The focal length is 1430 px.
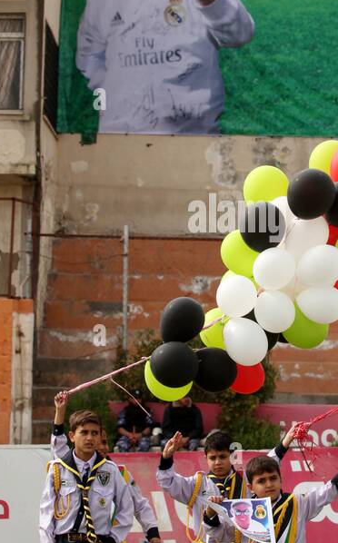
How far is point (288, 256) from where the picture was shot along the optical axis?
394 inches

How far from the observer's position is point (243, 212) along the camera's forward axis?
34.4 ft

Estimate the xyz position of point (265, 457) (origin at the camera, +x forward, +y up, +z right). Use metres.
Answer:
(9.40, -1.22, 0.64)

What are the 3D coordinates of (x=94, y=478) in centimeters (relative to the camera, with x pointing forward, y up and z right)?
(1031, -148, -54)

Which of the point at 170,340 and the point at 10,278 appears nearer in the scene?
the point at 170,340

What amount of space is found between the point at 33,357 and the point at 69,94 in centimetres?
627

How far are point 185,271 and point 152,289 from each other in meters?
0.71

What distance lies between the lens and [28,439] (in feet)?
74.3

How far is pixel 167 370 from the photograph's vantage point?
9.67 meters

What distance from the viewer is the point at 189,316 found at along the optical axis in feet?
32.9

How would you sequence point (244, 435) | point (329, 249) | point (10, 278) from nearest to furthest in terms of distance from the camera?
point (329, 249), point (244, 435), point (10, 278)

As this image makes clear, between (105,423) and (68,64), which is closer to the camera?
(105,423)

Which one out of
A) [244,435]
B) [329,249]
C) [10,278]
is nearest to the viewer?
[329,249]

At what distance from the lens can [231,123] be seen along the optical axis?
2770 cm

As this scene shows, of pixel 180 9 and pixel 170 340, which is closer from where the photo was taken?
pixel 170 340

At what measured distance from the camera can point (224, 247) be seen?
1056 cm

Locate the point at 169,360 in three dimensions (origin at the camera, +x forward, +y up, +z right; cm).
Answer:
(965, -60, 0)

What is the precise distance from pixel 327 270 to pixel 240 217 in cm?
94

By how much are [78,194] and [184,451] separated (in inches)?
412

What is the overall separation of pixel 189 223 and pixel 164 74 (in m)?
2.93

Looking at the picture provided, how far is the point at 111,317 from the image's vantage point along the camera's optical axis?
24.5 meters

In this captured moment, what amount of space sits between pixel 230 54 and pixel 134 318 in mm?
6219

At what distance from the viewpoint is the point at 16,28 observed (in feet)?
83.3
